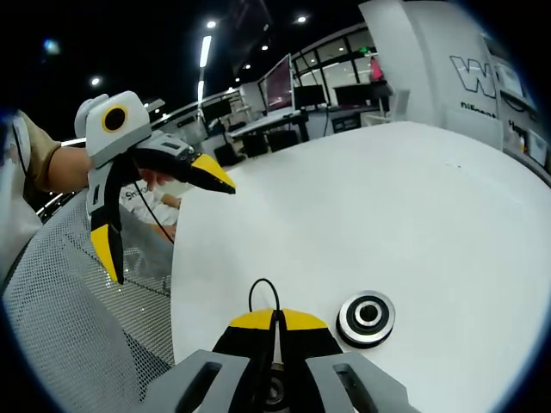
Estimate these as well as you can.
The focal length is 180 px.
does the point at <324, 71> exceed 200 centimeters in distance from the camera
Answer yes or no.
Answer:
Yes
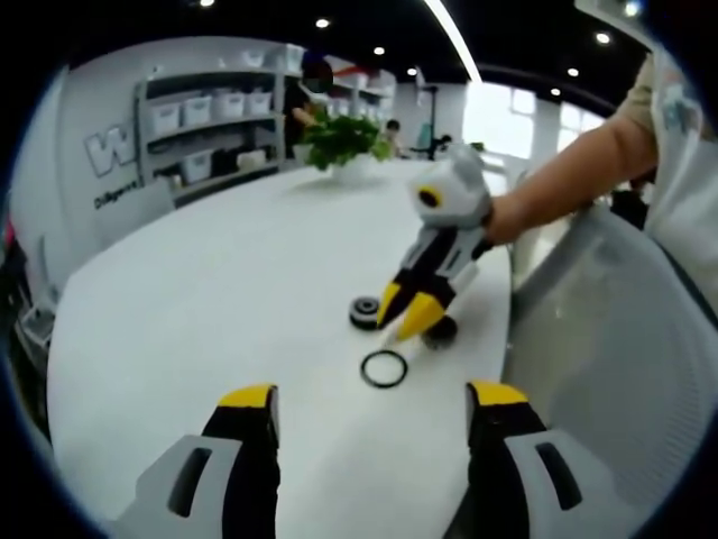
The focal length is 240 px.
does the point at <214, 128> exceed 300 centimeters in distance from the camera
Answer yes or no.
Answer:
No
